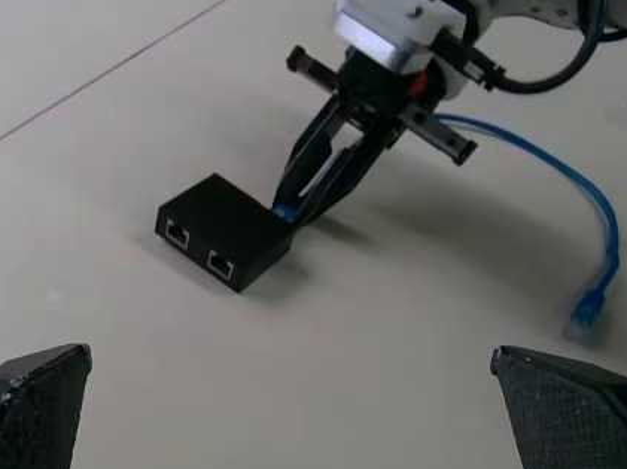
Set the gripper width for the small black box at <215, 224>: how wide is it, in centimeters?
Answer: Something like 5.7 cm.
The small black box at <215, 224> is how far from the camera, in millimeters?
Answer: I'd say 290 mm.
